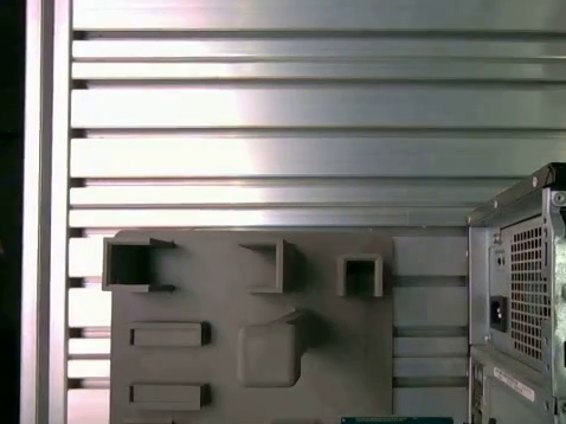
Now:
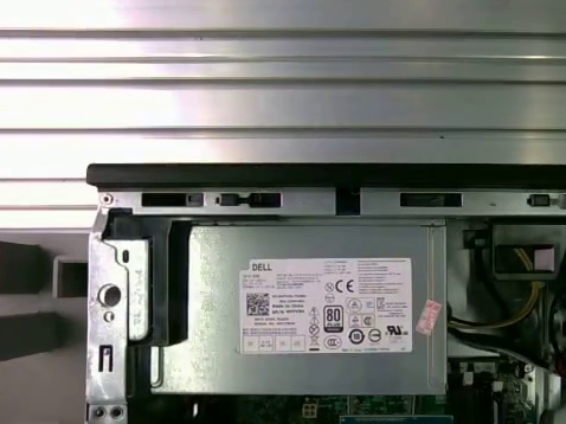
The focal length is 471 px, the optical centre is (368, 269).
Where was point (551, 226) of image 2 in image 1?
out of view
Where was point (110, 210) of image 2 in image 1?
[562, 208]
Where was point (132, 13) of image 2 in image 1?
[377, 16]
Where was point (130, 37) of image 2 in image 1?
[377, 39]
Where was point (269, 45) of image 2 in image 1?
[513, 49]
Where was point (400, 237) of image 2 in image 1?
out of view
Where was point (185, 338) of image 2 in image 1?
out of view
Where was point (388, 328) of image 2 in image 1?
out of view
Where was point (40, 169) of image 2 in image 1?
[289, 170]
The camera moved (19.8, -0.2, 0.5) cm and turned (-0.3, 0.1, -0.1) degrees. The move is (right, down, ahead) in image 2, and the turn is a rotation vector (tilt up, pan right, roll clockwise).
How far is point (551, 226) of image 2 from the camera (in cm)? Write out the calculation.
In image 1: out of view, so can't triangulate
Depth by eye ~ 21.6 cm
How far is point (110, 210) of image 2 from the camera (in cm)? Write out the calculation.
In image 1: (562, 208)
Lens distortion: small
Without the rotation = (562, 208) rotated by (0.3, -0.1, 0.1) degrees = (561, 206)
Parallax in x = 561 - 110 = 451 px
Pixels from centre = 561 - 368 = 193 px
Depth = (focal length * move right - pixels from centre * move ahead) / parallax = (471 * 19.8 - 193 * 0.5) / 451 = (9325.8 - 96.5) / 451 = 9229.3 / 451 = 20.5 cm
